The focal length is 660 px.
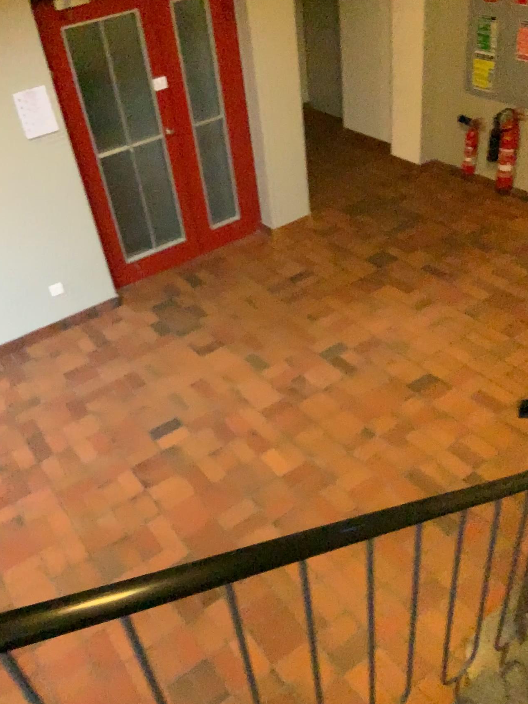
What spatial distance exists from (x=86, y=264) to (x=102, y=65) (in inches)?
55.3

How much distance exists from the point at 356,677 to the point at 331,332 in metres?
2.38

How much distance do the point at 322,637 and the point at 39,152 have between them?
132 inches

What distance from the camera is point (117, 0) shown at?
433 centimetres

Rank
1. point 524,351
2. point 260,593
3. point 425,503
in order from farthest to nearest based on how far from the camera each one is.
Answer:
1. point 524,351
2. point 260,593
3. point 425,503

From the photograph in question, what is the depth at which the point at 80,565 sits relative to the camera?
131 inches

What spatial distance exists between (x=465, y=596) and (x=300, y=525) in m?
0.88

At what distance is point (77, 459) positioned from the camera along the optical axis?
391cm

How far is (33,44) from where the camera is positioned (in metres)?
3.96

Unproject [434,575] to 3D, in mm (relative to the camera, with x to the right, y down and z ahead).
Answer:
(767, 1005, 3034)

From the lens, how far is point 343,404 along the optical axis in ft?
13.2

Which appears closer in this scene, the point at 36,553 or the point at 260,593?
the point at 260,593

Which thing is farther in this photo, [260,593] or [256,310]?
[256,310]

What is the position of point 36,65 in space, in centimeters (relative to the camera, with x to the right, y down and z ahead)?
(-140, -176, 402)

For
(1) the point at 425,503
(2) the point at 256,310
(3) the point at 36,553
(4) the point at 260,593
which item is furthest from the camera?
(2) the point at 256,310

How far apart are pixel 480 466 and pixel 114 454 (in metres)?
2.06

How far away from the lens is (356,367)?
14.0ft

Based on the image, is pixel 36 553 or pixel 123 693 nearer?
pixel 123 693

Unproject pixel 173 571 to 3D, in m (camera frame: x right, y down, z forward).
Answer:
(-0.15, 0.36, 1.10)

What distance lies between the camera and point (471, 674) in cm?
230

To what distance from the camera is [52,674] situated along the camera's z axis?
9.49 feet

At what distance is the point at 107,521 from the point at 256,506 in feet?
2.60

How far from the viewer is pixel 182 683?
2.80 metres
